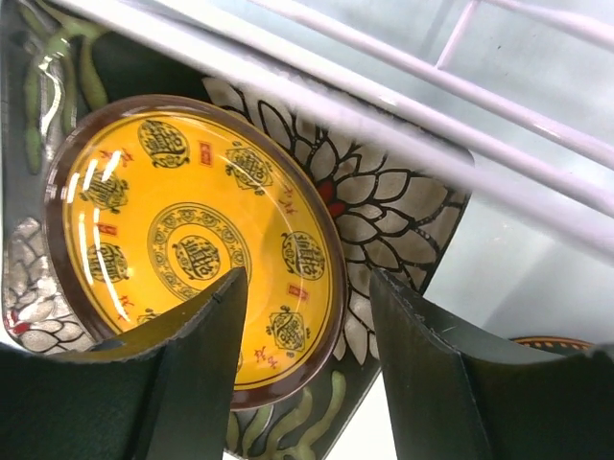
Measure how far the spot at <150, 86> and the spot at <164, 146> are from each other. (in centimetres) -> approx. 2.4 centimetres
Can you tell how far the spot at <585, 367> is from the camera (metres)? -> approx. 0.039 metres
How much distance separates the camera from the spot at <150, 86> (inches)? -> approx. 6.0 inches
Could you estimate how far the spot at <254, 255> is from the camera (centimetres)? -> approx. 17.1 centimetres
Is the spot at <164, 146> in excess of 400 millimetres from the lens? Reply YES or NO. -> NO
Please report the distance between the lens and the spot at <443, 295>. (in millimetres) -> approx. 167 millimetres
